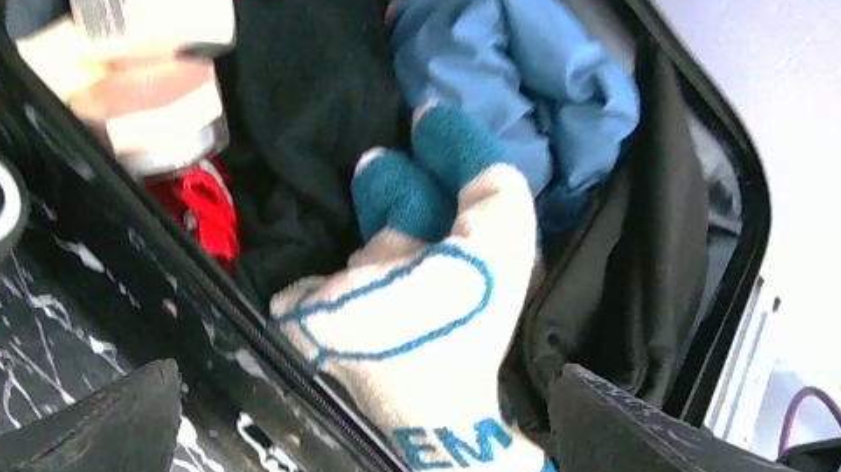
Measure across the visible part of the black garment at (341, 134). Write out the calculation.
Real span ≈ 8.2 cm
Edge pixels: (228, 147), (404, 127)
Span in the image = √((404 - 228)² + (147 - 127)²) = 177 px
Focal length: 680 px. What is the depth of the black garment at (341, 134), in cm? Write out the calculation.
Depth = focal length · real span / span in the image = 680 · 8.2 / 177 = 31.5 cm
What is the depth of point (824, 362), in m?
0.706
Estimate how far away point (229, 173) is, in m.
0.325
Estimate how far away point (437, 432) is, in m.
0.298
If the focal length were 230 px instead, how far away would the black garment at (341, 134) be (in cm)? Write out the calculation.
Depth = focal length · real span / span in the image = 230 · 8.2 / 177 = 10.7 cm
